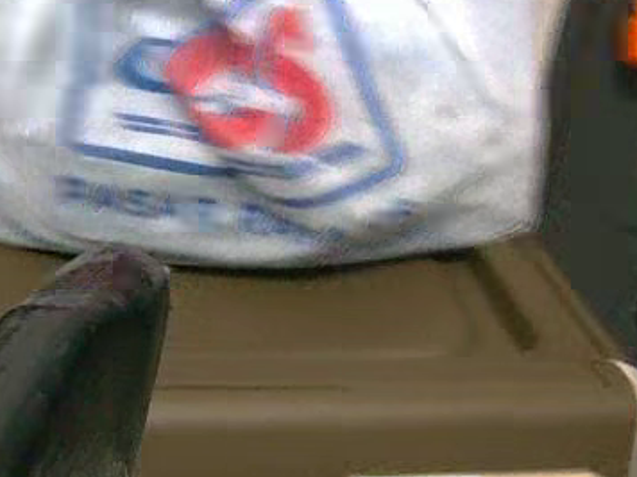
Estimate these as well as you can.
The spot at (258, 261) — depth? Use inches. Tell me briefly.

The spot at (258, 261) has a depth from the camera of 14.2 in.

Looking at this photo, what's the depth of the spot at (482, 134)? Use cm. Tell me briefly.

The spot at (482, 134) lies at roughly 35.8 cm from the camera.

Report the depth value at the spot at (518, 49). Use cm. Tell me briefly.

The spot at (518, 49) sits 38.0 cm from the camera.

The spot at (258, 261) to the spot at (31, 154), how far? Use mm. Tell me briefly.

The spot at (258, 261) and the spot at (31, 154) sit about 115 mm from each other.

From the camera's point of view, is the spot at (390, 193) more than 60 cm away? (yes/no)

No

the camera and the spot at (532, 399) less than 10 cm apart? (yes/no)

No

